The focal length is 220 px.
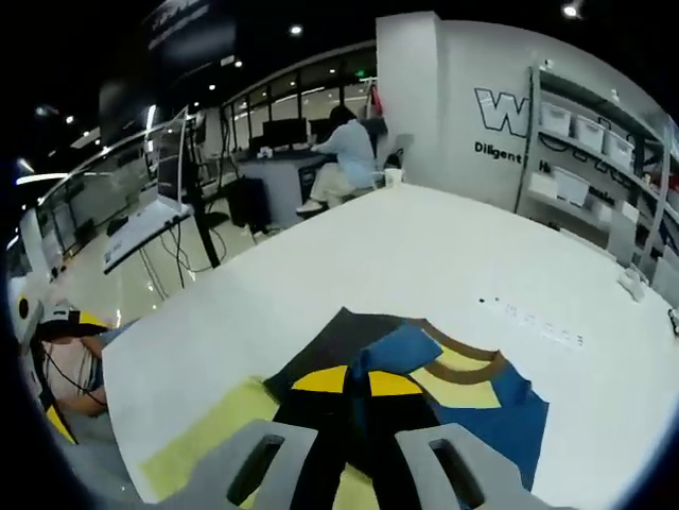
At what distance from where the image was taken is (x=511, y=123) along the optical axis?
4.847 ft

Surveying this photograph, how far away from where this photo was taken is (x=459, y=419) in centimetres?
18.0

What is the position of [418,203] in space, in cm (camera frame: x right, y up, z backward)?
(22.4, 21.0, -71.6)

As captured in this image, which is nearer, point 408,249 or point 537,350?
point 537,350

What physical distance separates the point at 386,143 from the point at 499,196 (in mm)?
1353

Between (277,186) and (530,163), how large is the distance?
7.649 feet

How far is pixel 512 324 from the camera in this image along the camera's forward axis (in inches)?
11.26

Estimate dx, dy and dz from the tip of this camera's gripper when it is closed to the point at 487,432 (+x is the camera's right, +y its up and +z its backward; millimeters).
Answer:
(134, -124, -30)

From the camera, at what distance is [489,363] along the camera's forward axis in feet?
0.77

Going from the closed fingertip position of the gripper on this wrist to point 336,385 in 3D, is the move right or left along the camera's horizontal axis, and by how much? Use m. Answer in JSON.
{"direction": "left", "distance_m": 0.018}

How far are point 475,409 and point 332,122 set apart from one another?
2192 mm

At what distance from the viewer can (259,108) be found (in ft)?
12.91

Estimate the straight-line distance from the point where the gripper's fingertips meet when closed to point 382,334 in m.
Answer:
0.17

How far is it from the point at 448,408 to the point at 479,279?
26.7 cm

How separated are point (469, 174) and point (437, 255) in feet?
7.06

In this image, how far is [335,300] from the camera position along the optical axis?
0.35m

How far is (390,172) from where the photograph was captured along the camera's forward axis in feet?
2.61

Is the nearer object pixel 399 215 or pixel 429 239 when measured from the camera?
pixel 429 239

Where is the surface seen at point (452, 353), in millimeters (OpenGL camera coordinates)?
(131, -114, -257)

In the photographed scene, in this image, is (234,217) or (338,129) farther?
(234,217)

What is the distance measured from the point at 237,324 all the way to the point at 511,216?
89.1 centimetres

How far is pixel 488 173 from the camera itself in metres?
1.91

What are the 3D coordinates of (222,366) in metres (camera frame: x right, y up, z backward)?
(-0.174, -0.134, -0.244)

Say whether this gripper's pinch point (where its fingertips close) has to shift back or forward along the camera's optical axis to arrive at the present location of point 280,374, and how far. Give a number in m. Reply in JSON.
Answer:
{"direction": "forward", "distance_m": 0.101}

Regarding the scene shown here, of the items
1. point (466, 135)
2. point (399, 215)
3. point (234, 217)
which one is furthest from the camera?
point (234, 217)

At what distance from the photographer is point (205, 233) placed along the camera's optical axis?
24.36 inches

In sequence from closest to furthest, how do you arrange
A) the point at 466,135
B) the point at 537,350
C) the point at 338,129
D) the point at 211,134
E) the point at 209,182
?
the point at 537,350 < the point at 338,129 < the point at 466,135 < the point at 209,182 < the point at 211,134
